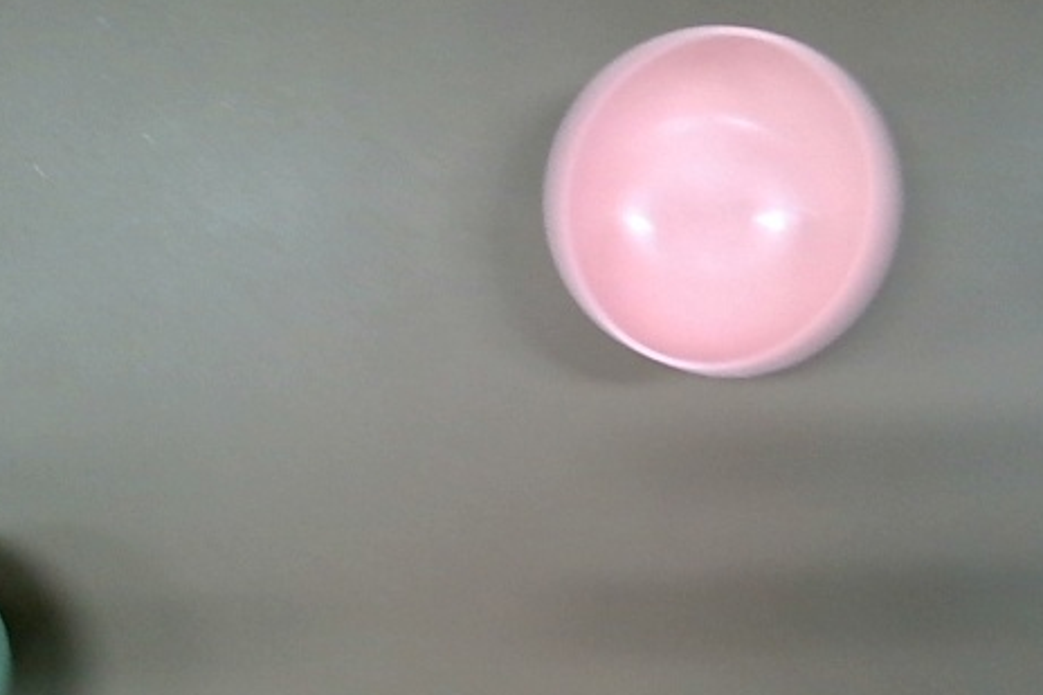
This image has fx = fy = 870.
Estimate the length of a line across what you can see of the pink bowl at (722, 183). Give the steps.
Physical size ~ 13.5 cm
Edges: (646, 354), (800, 46)
Size in pixels = sqrt((800 - 646)**2 + (354 - 46)**2) = 344 px
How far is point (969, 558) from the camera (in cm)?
42.6
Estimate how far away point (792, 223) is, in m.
0.385
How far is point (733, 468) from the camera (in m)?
0.423
